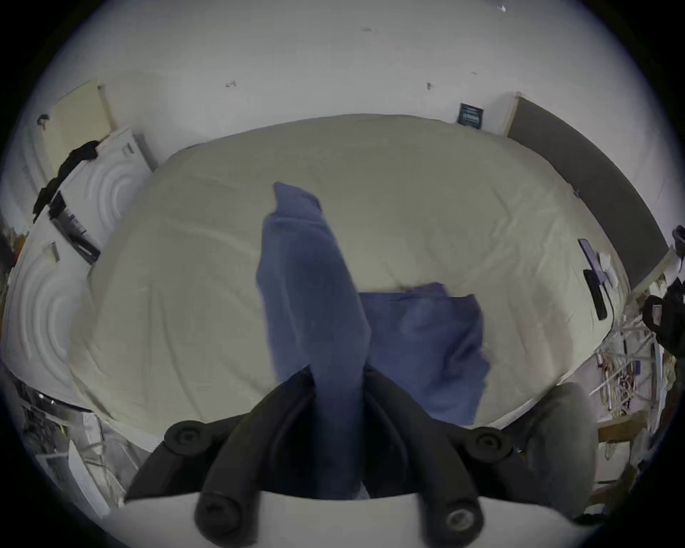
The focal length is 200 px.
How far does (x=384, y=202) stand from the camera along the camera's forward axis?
37.0 centimetres

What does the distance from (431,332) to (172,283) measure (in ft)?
1.41

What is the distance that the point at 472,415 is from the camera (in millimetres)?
178

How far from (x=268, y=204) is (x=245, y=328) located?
25.0cm

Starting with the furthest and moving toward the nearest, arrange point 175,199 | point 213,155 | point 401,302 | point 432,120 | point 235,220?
point 432,120 > point 213,155 > point 175,199 > point 235,220 > point 401,302

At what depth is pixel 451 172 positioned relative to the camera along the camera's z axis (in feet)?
1.46

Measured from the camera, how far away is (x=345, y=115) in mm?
747

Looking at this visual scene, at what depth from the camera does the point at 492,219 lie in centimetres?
35.3

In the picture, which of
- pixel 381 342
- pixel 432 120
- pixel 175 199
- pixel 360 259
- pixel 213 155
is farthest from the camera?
pixel 432 120

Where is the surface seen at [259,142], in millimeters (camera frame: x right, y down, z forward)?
(-303, -482, 594)

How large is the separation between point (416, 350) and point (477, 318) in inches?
4.05

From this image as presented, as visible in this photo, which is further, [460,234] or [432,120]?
[432,120]

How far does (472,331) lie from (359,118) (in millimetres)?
909

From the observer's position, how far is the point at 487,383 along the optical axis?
0.636 ft

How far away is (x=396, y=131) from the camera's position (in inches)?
23.71

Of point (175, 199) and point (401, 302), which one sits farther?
point (175, 199)

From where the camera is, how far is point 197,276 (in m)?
0.29

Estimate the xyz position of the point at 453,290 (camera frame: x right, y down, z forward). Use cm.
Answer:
(16.4, 2.3, 27.1)

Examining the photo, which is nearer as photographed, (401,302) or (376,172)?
(401,302)

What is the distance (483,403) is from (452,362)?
0.08 m

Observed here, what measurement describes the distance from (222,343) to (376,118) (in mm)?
974

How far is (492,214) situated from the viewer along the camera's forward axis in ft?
1.18

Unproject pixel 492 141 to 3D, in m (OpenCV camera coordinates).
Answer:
(0.706, -0.632, 0.644)
